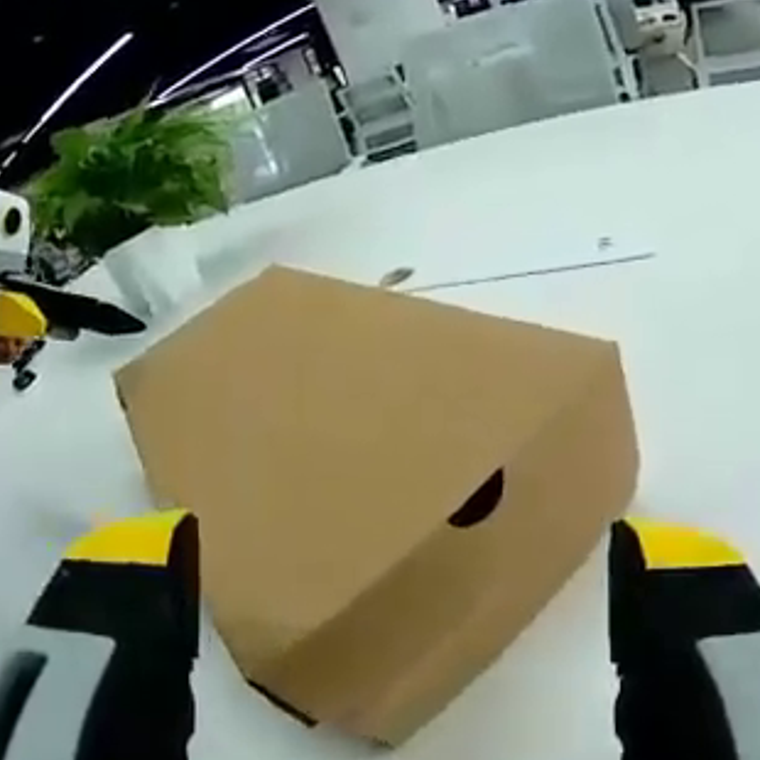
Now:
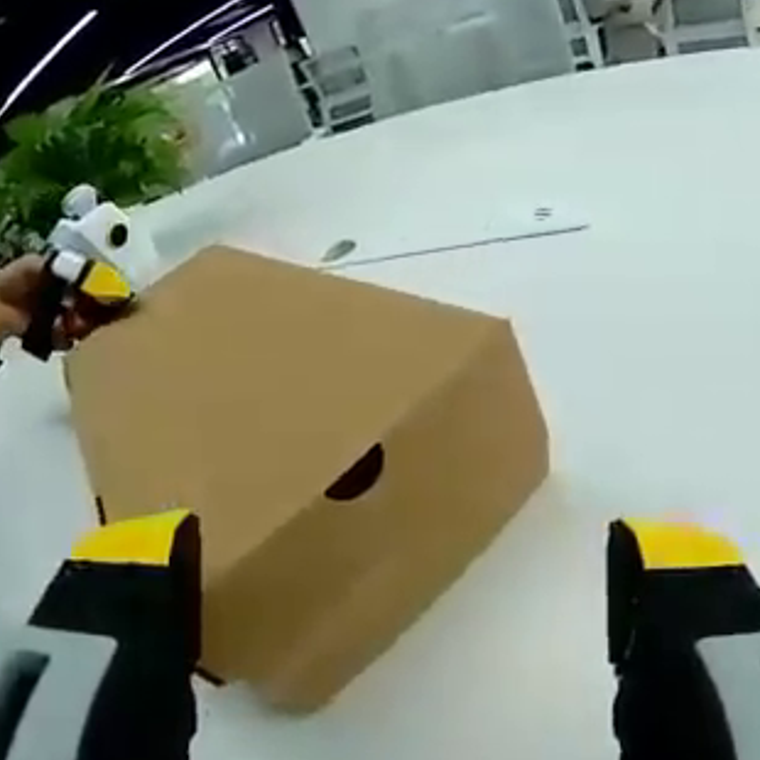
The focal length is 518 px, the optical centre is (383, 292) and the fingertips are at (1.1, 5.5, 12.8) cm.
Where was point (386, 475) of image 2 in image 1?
[504, 501]
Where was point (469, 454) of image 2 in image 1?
[575, 479]
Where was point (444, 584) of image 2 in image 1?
[532, 614]
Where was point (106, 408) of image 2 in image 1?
[174, 428]
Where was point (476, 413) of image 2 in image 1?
[583, 437]
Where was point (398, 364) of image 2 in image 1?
[507, 387]
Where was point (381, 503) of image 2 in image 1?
[497, 529]
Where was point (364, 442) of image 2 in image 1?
[484, 468]
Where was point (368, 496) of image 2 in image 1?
[487, 522]
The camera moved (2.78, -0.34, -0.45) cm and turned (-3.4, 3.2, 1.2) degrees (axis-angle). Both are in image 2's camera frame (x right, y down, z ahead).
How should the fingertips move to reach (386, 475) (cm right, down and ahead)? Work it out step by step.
In image 1: (504, 501)
Lens distortion: too large to triangulate
Estimated depth ≈ 15.0 cm
Right of the camera ≈ 0.1 cm
Down from the camera ≈ 5.5 cm
Offset = (right, down, depth) − fingertips = (0.1, 5.5, 15.0) − (1.1, 5.5, 12.8) = (-1.0, 0.0, 2.2) cm
Is that point where the fingertips would close? no
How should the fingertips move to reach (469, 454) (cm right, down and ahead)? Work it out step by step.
In image 1: (575, 479)
Lens distortion: too large to triangulate
Estimated depth ≈ 17.1 cm
Right of the camera ≈ 3.0 cm
Down from the camera ≈ 5.6 cm
Offset = (right, down, depth) − fingertips = (3.0, 5.6, 17.1) − (1.1, 5.5, 12.8) = (1.9, 0.1, 4.3) cm
Is that point where the fingertips would close? no
